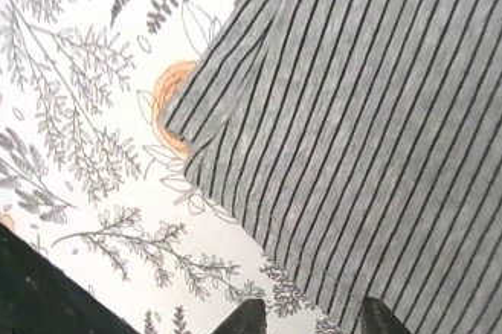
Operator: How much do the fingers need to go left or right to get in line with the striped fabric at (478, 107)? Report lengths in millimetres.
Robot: Best guess: 56 millimetres to the right.
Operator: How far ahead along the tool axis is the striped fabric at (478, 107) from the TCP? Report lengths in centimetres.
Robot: 8.6 centimetres.
